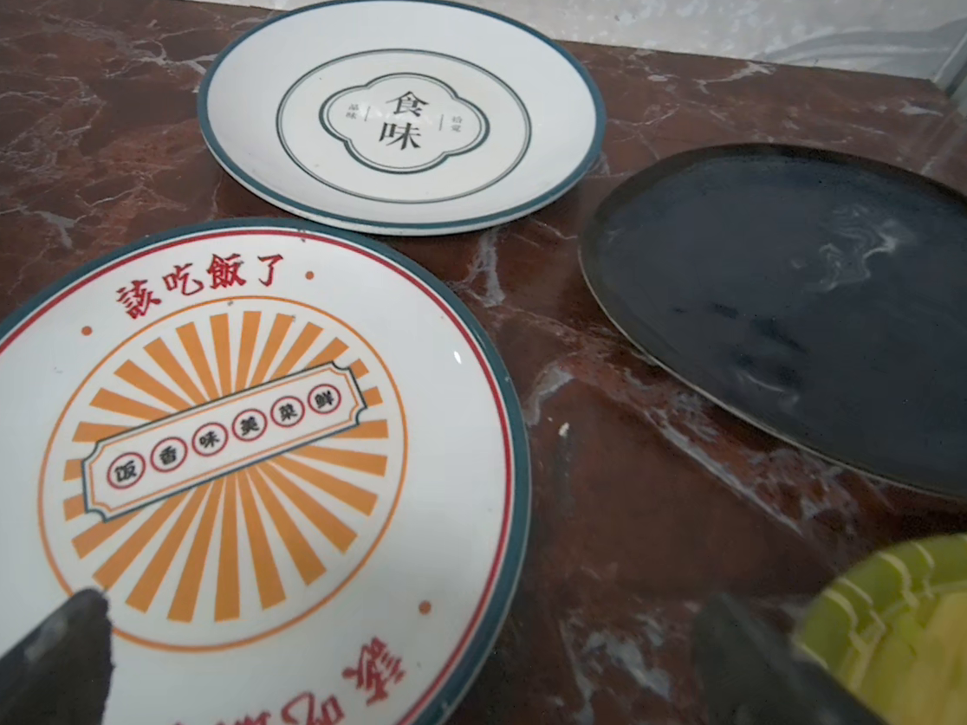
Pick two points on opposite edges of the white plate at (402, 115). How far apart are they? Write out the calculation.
Real span ≈ 19.5 cm
Opposite edges: (199, 116), (604, 116)
Span in the image = 604 - 199 = 405 px
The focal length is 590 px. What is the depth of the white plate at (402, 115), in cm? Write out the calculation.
Distance from the camera = focal length · real span / span in the image = 590 · 19.5 / 405 = 28.4 cm
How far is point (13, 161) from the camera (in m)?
0.283
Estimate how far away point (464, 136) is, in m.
0.302
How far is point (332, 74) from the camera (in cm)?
33.8
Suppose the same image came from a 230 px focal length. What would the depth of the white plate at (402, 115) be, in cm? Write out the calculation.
Distance from the camera = focal length · real span / span in the image = 230 · 19.5 / 405 = 11.1 cm
